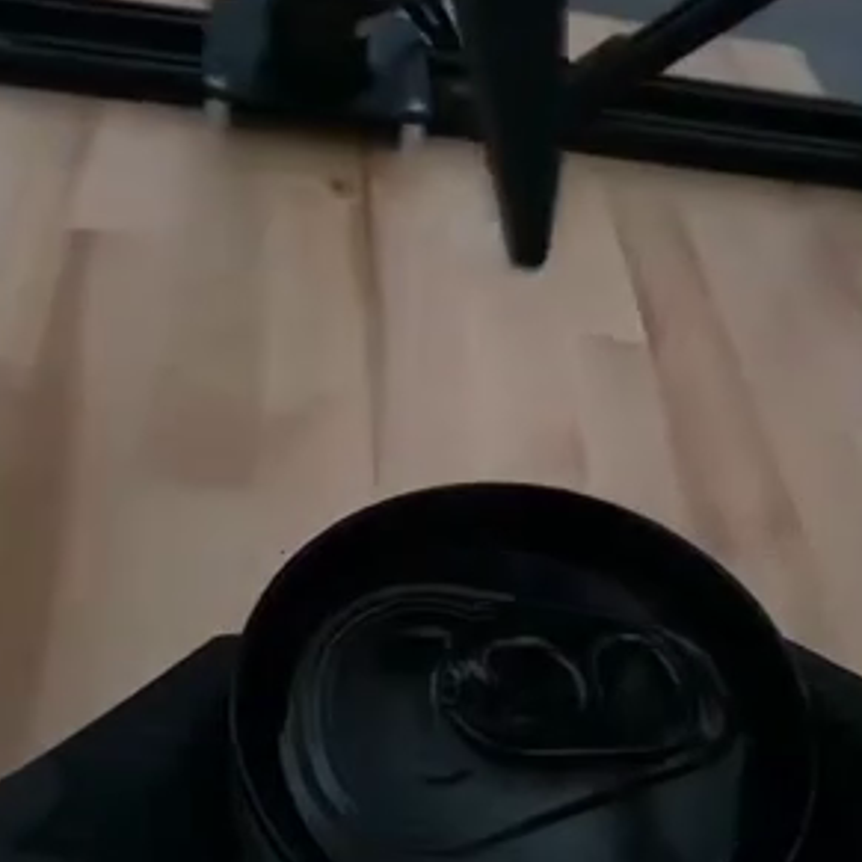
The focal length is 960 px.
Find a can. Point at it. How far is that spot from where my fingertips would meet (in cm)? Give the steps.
Where the fingertips would meet: pixel (521, 696), depth ≈ 11.0 cm
Can: pixel (522, 753), depth ≈ 8.5 cm
Forward = object depth - fingertip depth = 8.5 - 11.0 = -2.5 cm
Right of the fingertips ≈ -0.2 cm
Down from the fingertips ≈ 0.1 cm
Straight-line distance = √(forward² + right² + down²) = √((-2.5)² + (-0.2)² + 0.1²) = 2.5 cm
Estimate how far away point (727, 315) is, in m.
0.500
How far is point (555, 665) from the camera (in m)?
0.093
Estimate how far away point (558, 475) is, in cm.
41.0
